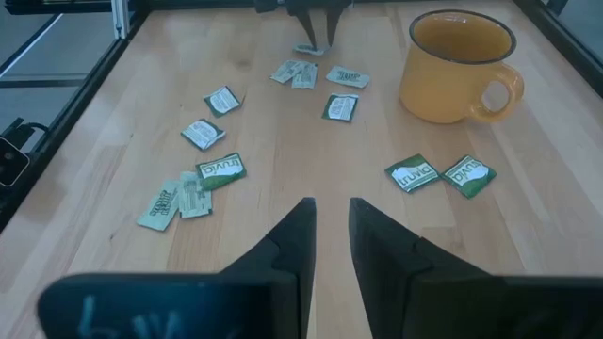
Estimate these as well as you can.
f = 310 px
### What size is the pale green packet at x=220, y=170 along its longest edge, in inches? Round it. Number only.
2

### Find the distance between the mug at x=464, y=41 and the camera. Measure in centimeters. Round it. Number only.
37

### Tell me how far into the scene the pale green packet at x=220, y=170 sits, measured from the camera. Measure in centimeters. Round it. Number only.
35

